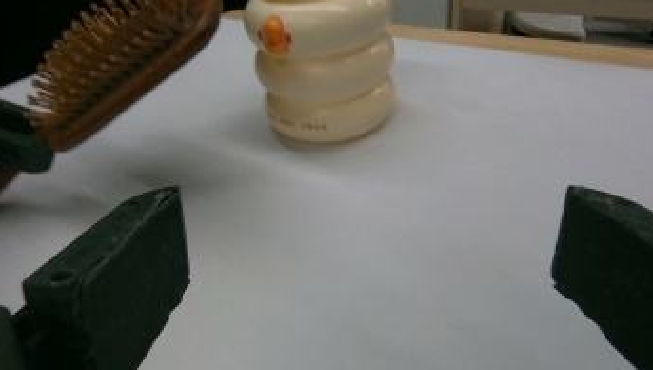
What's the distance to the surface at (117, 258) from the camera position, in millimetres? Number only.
69
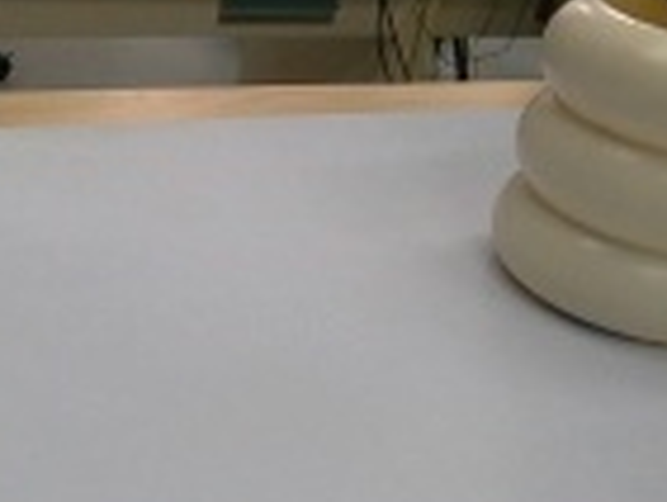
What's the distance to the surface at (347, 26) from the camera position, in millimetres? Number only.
1730
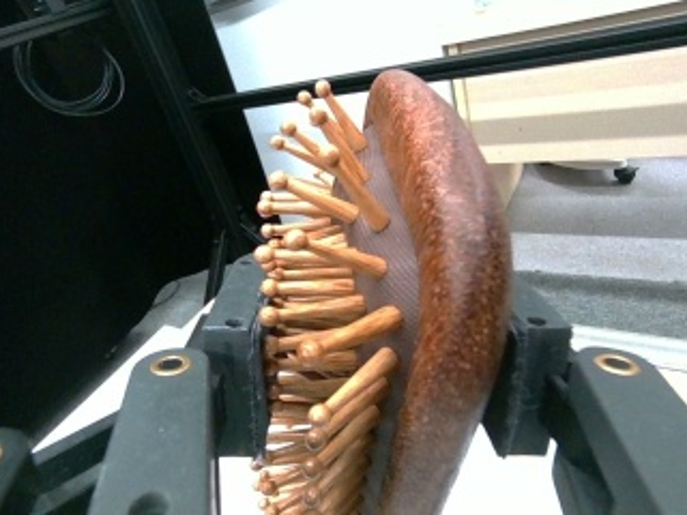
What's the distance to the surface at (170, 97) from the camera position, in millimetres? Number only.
1296
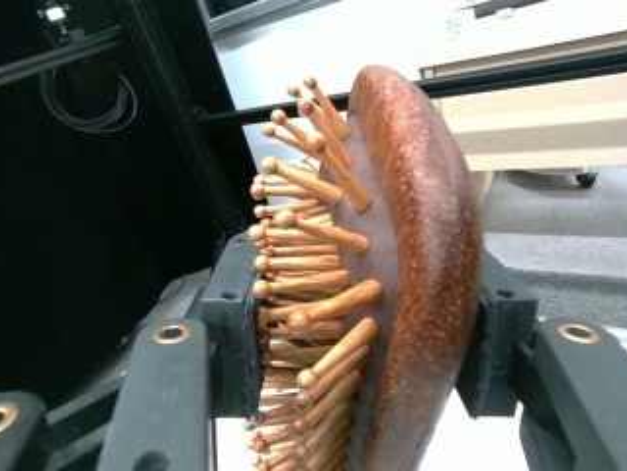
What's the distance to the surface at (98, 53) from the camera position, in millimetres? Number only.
1229
